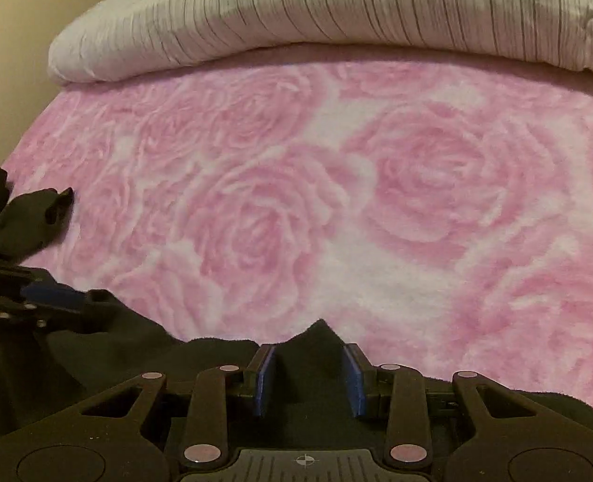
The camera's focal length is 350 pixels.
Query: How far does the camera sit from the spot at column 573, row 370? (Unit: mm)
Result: about 102 millimeters
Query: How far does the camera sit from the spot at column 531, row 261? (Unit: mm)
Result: about 133 millimeters
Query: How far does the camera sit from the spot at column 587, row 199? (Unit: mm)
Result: about 134 millimeters
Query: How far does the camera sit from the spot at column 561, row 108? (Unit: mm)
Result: about 167 millimeters
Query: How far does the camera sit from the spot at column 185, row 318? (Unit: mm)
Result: about 186 millimeters
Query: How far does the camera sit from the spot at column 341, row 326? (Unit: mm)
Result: about 153 millimeters
